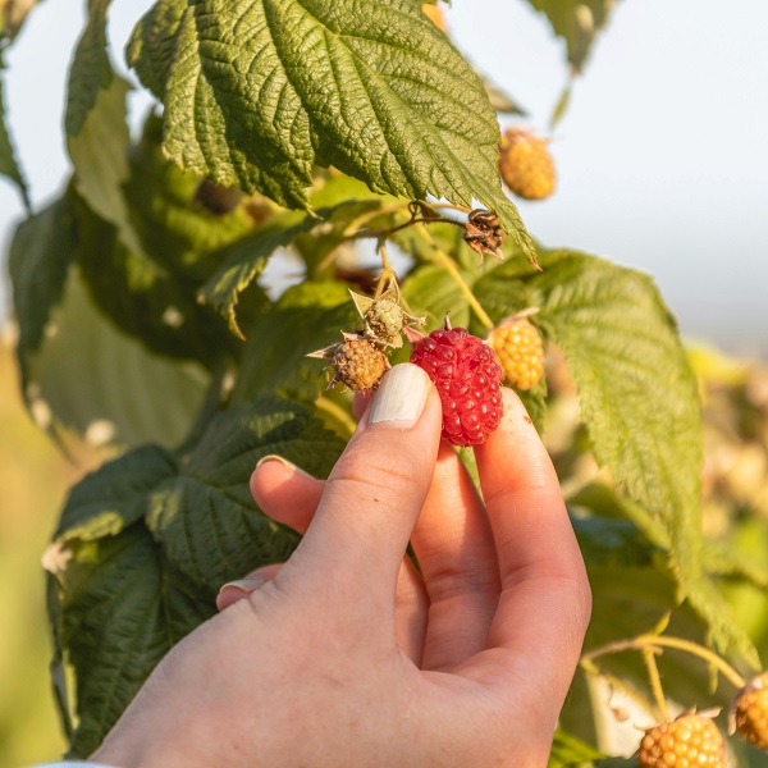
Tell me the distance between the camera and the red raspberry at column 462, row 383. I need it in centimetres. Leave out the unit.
32.2
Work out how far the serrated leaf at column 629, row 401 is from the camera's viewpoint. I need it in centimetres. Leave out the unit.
37.6
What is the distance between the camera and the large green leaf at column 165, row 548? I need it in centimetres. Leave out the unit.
37.3
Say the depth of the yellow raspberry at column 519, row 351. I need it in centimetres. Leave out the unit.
34.6
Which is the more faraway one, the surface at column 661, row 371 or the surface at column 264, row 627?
surface at column 661, row 371
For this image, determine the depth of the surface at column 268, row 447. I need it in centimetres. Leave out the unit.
36.7
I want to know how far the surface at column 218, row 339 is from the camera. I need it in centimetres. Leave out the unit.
45.3
